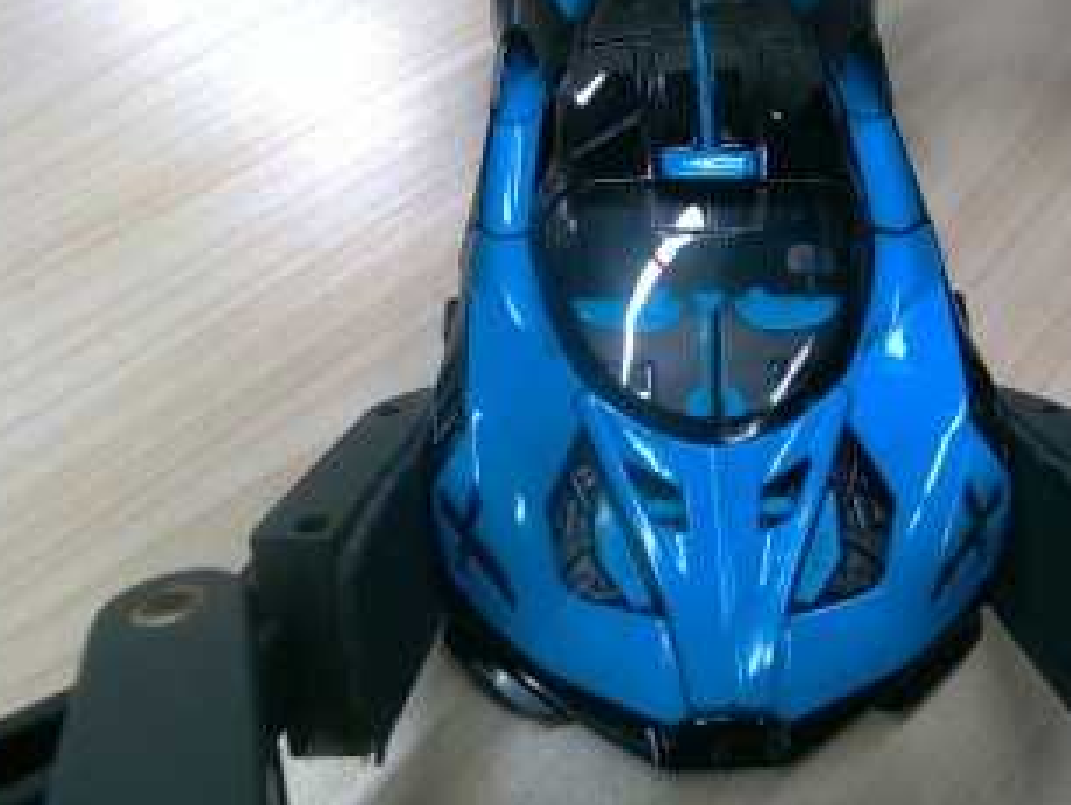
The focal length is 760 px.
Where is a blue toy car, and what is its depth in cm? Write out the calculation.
Pixel: (722, 495)
Endpoints: (446, 367), (981, 367)
Size in pixels = 981 - 446 = 535 px
Actual size ≈ 5.9 cm
Depth = focal length · actual size / size in pixels = 760 · 5.9 / 535 = 8.4 cm
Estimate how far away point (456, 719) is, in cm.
9.5
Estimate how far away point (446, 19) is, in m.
0.165
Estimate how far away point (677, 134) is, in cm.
8.8
